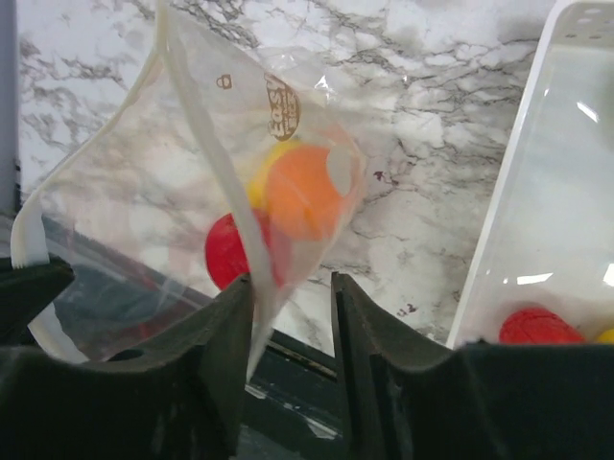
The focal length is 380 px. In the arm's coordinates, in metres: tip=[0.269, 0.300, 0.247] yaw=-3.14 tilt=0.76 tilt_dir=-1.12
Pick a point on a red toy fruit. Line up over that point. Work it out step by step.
Red toy fruit: pixel (533, 325)
Going straight down, the gripper lands at: (398, 207)
Gap right in the image ~ 0.116 m
Gap up in the image ~ -0.083 m
Image right, in the arm's axes = (cos(yaw), sin(yaw)) = (cos(-3.14), sin(-3.14)) = (-1.000, -0.002)
Image up, in the arm's axes = (-sin(yaw), cos(yaw)) = (0.002, -1.000)
Move = gap right * image right + gap up * image up = 0.116 * (-1.000, -0.002) + (-0.083) * (0.002, -1.000) = (-0.116, 0.083) m
Goal = tip + move = (0.269, 0.300) + (-0.116, 0.083) = (0.153, 0.383) m
Length of the move = sqrt((-0.116)**2 + 0.083**2) = 0.143 m
Lined up already (within 0.02 m)? 0.143 >= 0.02, so no
